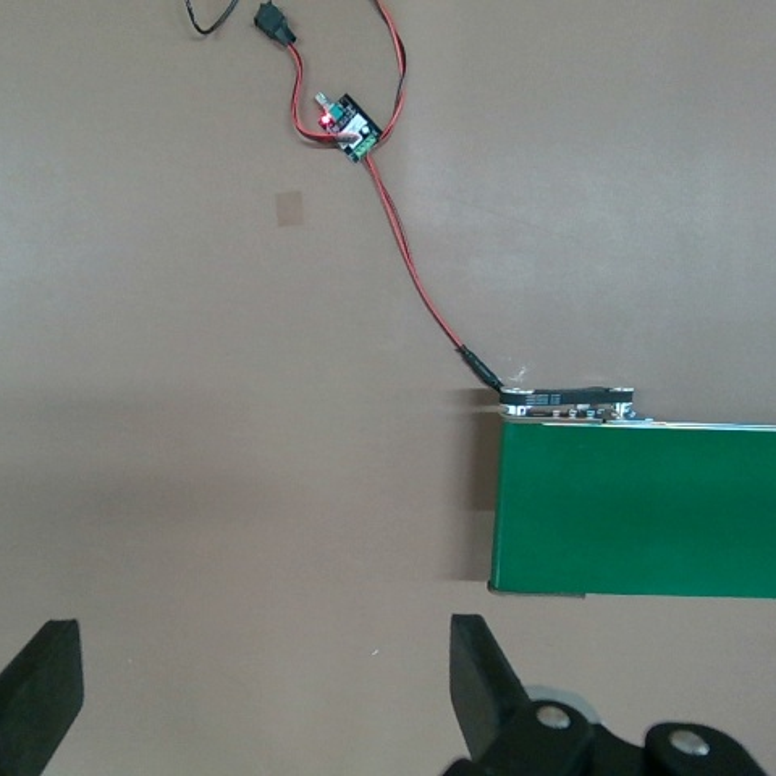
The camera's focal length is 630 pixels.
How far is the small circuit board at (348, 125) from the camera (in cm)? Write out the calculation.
Actual size ~ 6.6 cm
Edge pixels: (320, 94), (370, 149)
Size in the image = sqrt((370 - 320)**2 + (149 - 94)**2) = 74 px
Depth = focal length * actual size / size in the image = 630 * 6.6 / 74 = 56.2 cm
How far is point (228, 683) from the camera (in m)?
0.633
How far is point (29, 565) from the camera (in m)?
0.621
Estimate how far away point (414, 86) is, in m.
0.546
